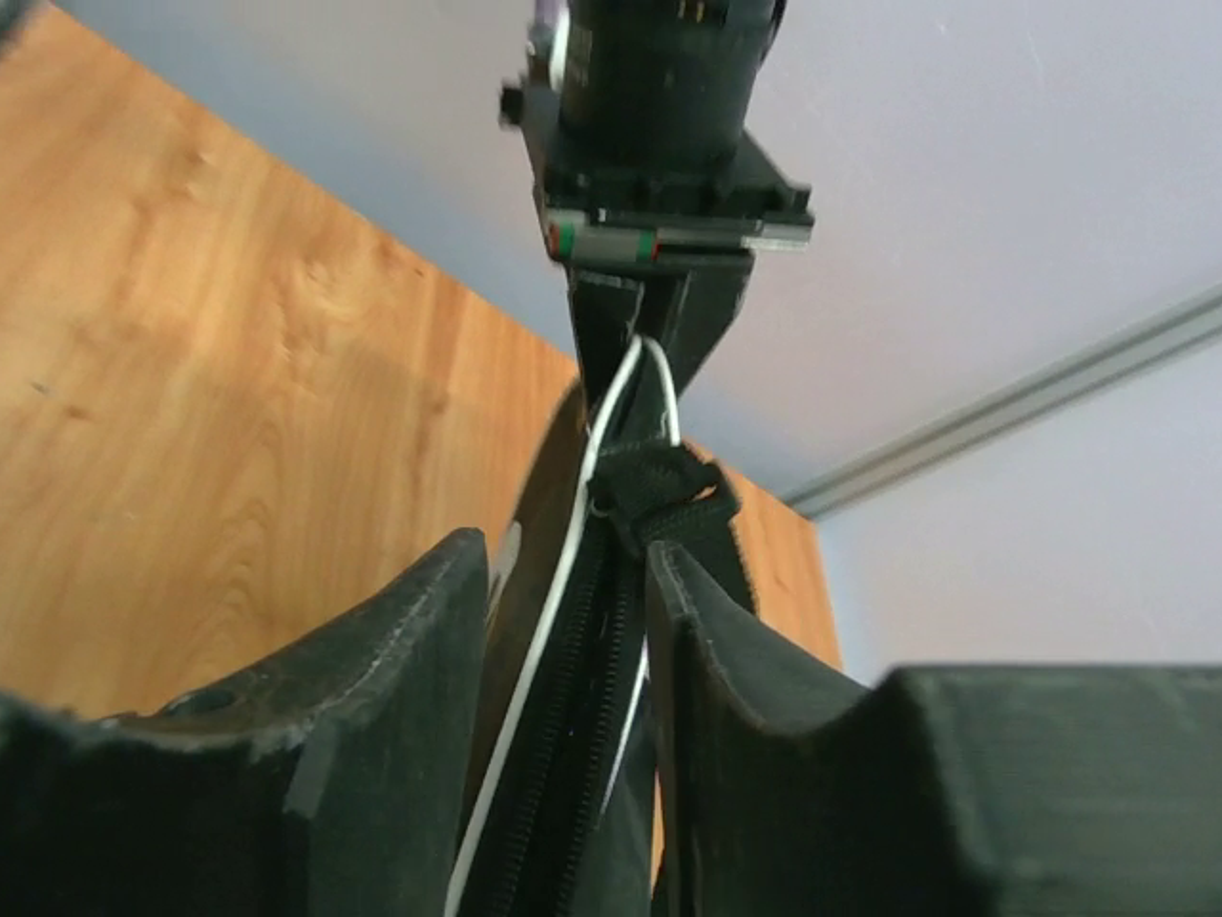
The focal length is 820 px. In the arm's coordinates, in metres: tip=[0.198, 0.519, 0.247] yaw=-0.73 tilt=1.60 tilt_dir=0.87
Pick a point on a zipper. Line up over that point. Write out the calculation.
Zipper: pixel (579, 765)
Spot straight below the gripper: (84, 829)
Error right in the image ~ 0.036 m
Error up in the image ~ -0.020 m (measured in the arm's xy plane; from this camera angle, the point appears above the landing spot)
Image right, in the arm's axes = (cos(yaw), sin(yaw)) = (cos(-0.73), sin(-0.73)) = (0.745, -0.667)
Image up, in the arm's axes = (-sin(yaw), cos(yaw)) = (0.667, 0.745)
Move = error right * image right + error up * image up = 0.036 * (0.745, -0.667) + (-0.020) * (0.667, 0.745) = (0.013, -0.039) m
Goal = tip + move = (0.198, 0.519) + (0.013, -0.039) = (0.211, 0.480) m
Length of the move = sqrt(0.013**2 + (-0.039)**2) = 0.041 m
Lined up already (within 0.02 m)? 0.041 >= 0.02, so no
